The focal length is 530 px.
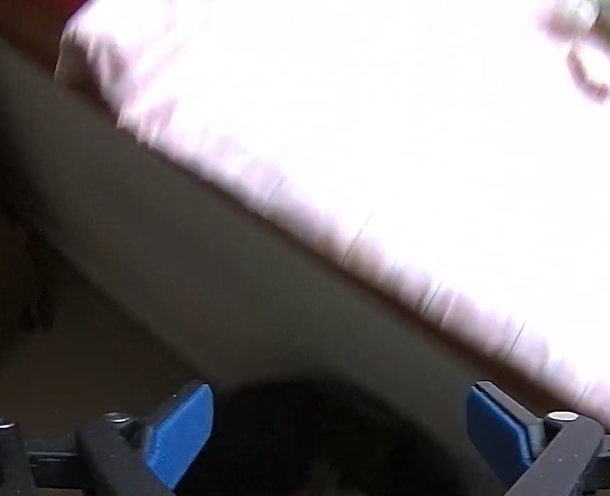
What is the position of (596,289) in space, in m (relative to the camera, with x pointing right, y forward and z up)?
(0.149, 0.243, -0.021)

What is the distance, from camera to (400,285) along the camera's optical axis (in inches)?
9.15

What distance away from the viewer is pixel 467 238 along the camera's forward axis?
246mm

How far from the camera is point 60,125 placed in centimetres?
46.1

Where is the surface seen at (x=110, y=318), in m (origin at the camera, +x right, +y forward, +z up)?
(-0.328, 0.843, -0.115)

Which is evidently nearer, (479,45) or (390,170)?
(390,170)

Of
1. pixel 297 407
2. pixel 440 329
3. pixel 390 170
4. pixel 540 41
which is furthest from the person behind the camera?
pixel 297 407

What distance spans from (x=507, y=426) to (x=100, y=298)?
832 millimetres

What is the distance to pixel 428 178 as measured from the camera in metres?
0.260

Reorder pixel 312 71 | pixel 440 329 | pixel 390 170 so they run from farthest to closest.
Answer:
pixel 312 71 → pixel 390 170 → pixel 440 329

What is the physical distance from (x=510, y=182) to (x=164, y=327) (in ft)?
1.884

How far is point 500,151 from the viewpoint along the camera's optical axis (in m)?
0.278

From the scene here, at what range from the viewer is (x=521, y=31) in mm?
346

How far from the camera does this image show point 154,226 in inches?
19.14

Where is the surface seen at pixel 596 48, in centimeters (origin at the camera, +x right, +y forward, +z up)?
(23.1, 35.9, 16.3)

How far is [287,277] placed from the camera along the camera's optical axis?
39.1cm

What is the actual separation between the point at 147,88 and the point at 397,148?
134 millimetres

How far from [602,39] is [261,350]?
17.46 inches

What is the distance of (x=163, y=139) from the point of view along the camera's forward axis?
10.01 inches

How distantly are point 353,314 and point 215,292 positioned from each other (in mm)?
184

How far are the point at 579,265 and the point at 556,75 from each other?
0.155 m

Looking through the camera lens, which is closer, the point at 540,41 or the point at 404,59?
the point at 404,59

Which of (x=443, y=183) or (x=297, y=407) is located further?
(x=297, y=407)
